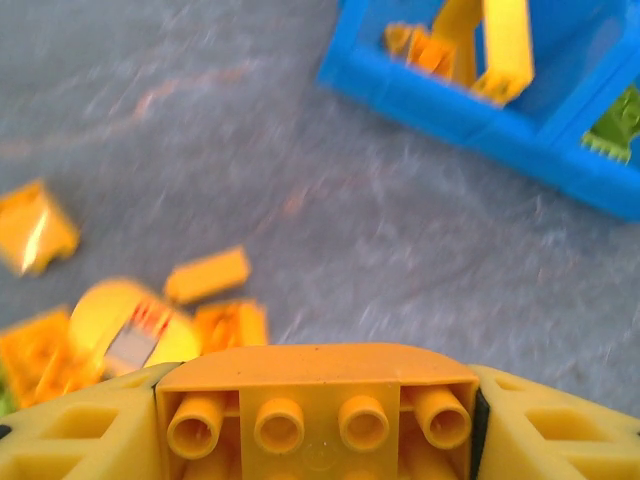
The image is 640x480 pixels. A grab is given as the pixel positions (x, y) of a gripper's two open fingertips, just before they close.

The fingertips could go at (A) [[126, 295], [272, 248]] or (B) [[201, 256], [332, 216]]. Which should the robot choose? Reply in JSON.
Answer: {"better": "A", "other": "finger_hits_object"}

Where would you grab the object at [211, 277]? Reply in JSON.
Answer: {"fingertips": [[195, 251], [218, 314]]}

